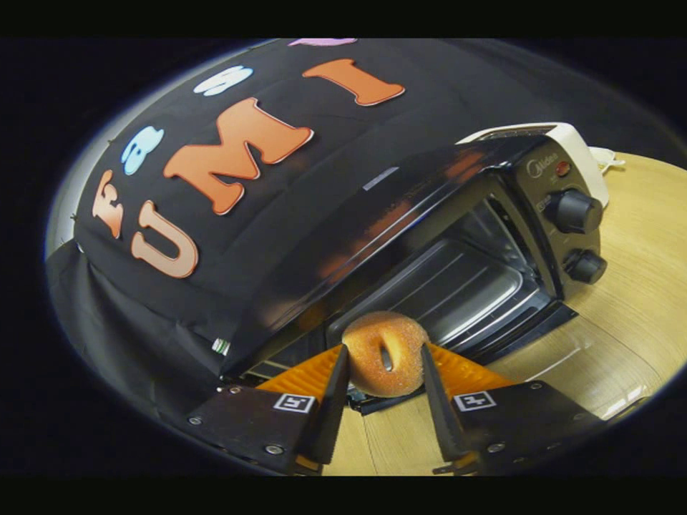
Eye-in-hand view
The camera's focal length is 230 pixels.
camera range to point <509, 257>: 143 millimeters.
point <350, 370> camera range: 123 millimeters.
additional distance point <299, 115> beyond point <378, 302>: 252 millimeters.
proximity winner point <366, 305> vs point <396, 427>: Point <396, 427>.
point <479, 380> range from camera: 75 millimeters.
